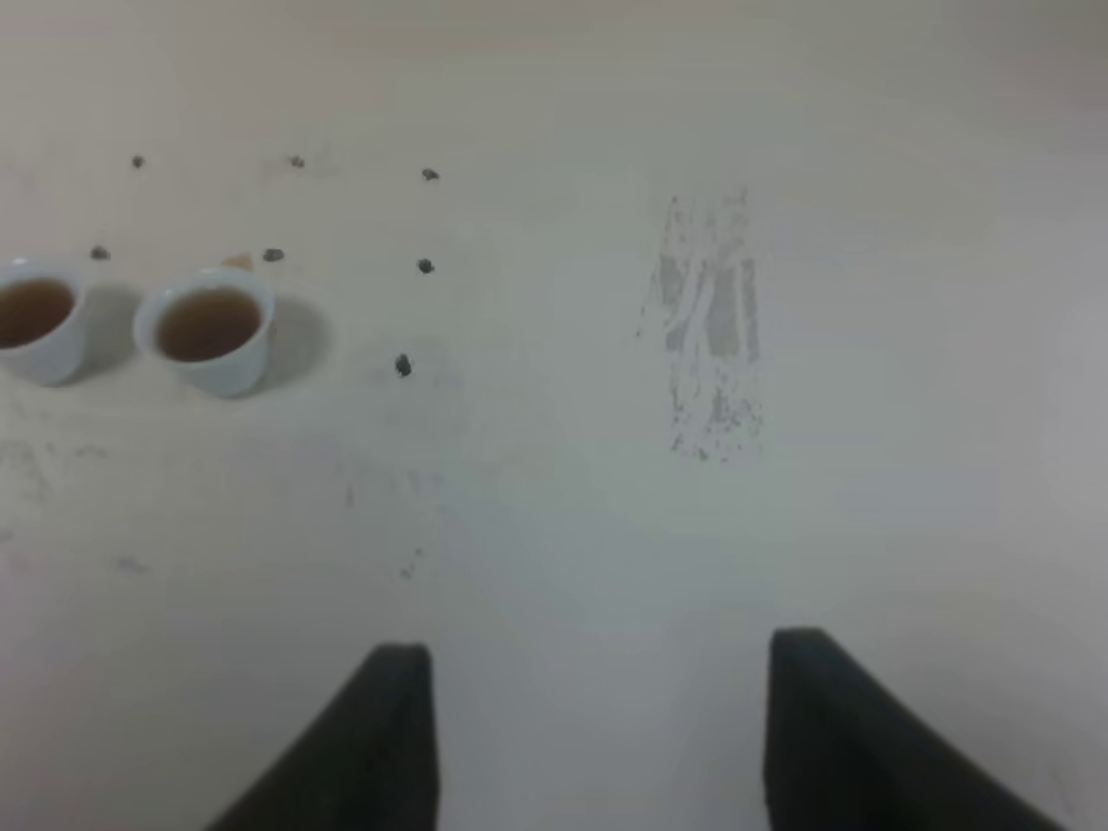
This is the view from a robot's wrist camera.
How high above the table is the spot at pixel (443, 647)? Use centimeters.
Approximately 0.0 cm.
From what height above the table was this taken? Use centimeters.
Approximately 35.8 cm.
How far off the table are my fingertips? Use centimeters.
Approximately 24.5 cm.
